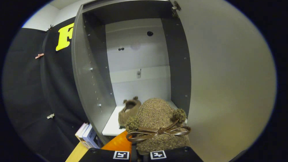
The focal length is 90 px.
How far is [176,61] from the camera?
0.382 meters

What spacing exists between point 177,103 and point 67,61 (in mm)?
857

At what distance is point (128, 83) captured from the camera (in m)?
0.518

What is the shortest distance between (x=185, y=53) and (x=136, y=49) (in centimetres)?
28.1

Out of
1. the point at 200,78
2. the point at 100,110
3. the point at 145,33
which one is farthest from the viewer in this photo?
the point at 145,33

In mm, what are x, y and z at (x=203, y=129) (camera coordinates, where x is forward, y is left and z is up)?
(199, -173, -153)

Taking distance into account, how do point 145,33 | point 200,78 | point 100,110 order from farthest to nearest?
1. point 145,33
2. point 100,110
3. point 200,78

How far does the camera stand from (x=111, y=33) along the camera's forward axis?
18.46 inches

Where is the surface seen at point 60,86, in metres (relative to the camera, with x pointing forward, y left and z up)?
(0.578, 0.713, -0.034)

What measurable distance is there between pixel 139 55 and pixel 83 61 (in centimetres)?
30.4

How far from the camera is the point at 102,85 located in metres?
0.377

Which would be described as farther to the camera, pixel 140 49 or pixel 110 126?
pixel 140 49

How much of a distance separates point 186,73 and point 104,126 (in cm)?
38.5

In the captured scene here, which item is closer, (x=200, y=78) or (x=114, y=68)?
(x=200, y=78)

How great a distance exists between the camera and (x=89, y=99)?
26.3cm

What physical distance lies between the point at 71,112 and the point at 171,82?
0.864 meters

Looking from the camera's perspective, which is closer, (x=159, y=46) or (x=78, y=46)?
(x=78, y=46)

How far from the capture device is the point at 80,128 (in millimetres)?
391

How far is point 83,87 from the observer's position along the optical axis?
0.243 metres

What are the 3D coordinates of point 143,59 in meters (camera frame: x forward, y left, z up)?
(0.501, 0.002, 0.132)

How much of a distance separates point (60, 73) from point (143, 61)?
27.74 inches

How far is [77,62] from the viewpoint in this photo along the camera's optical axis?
0.222 m

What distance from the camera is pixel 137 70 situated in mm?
509
